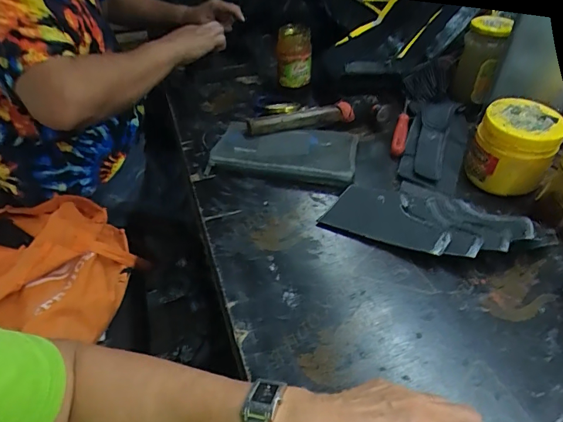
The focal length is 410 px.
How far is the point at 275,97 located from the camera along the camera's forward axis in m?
0.70

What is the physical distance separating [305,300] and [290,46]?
1.359ft

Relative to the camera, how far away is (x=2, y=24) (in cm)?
55.5

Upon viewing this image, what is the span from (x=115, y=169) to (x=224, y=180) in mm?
338

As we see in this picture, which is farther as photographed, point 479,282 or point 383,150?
point 383,150

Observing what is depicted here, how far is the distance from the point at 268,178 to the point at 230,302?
20.4cm

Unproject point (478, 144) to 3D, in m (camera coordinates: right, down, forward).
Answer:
(0.245, -0.083, 0.503)

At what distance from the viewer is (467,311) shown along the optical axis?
407 mm

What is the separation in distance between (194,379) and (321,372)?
12.2cm

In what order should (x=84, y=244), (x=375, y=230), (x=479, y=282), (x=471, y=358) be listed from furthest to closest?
(x=84, y=244)
(x=375, y=230)
(x=479, y=282)
(x=471, y=358)

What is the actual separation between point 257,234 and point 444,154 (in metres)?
0.28

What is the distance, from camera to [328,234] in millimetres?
490

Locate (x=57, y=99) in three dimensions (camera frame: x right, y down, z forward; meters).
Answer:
(-0.312, -0.156, 0.564)

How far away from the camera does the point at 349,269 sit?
1.473 ft

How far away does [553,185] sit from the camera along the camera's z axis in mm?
471

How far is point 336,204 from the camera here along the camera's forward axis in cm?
51.8

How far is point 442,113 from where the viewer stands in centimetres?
57.4

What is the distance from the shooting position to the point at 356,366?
369 mm

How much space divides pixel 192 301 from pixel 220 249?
2.933 ft

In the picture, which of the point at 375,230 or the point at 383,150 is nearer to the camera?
the point at 375,230

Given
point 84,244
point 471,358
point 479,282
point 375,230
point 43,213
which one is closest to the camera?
point 471,358

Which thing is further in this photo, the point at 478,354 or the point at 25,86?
the point at 25,86

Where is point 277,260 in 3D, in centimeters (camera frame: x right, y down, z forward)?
(-0.5, 5.6, 46.2)
